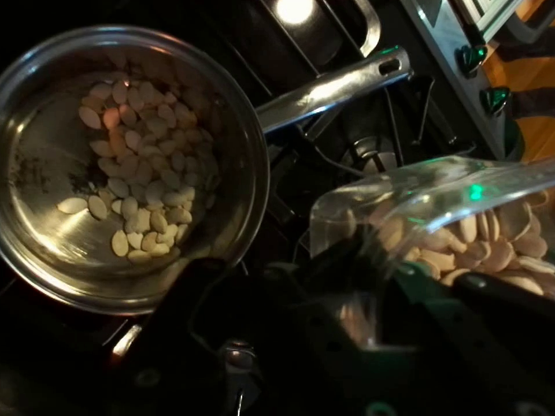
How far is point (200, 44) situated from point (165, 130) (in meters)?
0.098

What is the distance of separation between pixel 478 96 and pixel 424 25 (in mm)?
143

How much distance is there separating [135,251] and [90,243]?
0.119 feet

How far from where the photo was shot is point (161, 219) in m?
0.366

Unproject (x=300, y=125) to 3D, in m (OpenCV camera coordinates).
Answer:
(0.024, -0.087, 0.446)

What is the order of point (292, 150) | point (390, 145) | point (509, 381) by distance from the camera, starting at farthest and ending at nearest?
point (390, 145)
point (292, 150)
point (509, 381)

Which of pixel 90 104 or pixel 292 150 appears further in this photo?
pixel 292 150

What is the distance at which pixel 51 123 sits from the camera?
32.2 centimetres

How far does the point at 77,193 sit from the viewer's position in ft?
1.107

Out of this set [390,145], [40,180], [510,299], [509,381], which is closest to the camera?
[509,381]

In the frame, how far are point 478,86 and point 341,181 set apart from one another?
25.9 cm

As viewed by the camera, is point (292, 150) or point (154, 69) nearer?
point (154, 69)

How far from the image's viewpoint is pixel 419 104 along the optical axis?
0.508 meters

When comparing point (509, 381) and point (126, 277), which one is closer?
point (509, 381)

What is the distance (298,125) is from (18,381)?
1.179 ft

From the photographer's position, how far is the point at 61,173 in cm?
33.0

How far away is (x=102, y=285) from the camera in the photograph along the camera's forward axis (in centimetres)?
33.3

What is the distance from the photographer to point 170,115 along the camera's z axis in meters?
0.354

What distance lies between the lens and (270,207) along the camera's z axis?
0.441 meters

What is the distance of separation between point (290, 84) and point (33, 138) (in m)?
0.244

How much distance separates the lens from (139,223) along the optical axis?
35.9 centimetres

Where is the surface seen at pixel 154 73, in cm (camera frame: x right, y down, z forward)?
(-9.7, -10.6, 33.3)

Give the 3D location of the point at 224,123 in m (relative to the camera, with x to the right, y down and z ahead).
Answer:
(-0.045, -0.070, 0.354)
